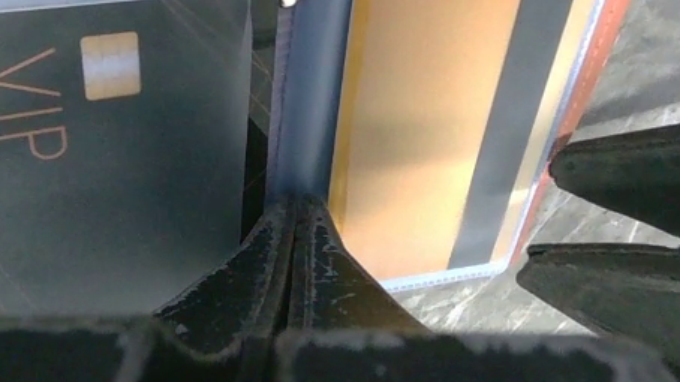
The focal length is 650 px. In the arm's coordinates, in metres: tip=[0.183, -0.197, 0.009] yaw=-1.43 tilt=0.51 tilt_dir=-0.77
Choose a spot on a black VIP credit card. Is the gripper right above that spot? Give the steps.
Black VIP credit card: at (89, 104)
Where the gripper would land: (294, 194)
Offset right in the picture: about -0.041 m
Offset up in the picture: about 0.044 m
Picture right, in the arm's axes = (cos(yaw), sin(yaw)) = (cos(-1.43), sin(-1.43)) = (0.140, -0.990)
Picture up, in the arm's axes = (-sin(yaw), cos(yaw)) = (0.990, 0.140)
Move = offset right * picture right + offset up * picture up = -0.041 * (0.140, -0.990) + 0.044 * (0.990, 0.140) = (0.038, 0.047) m
Goal = tip + move = (0.183, -0.197) + (0.038, 0.047) = (0.221, -0.150) m
Length of the move = sqrt(0.038^2 + 0.047^2) = 0.060 m
Lined up (within 0.02 m)? 0.060 >= 0.02, so no
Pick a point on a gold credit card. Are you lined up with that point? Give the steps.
Gold credit card: at (463, 36)
Where the gripper would land: (294, 194)
Offset right in the picture: about 0.031 m
Offset up in the picture: about 0.041 m
Picture right, in the arm's axes = (cos(yaw), sin(yaw)) = (cos(-1.43), sin(-1.43)) = (0.140, -0.990)
Picture up, in the arm's axes = (-sin(yaw), cos(yaw)) = (0.990, 0.140)
Move = offset right * picture right + offset up * picture up = 0.031 * (0.140, -0.990) + 0.041 * (0.990, 0.140) = (0.045, -0.025) m
Goal = tip + move = (0.183, -0.197) + (0.045, -0.025) = (0.228, -0.222) m
Length of the move = sqrt(0.045^2 + (-0.025)^2) = 0.051 m
Lined up (within 0.02 m)? 0.051 >= 0.02, so no
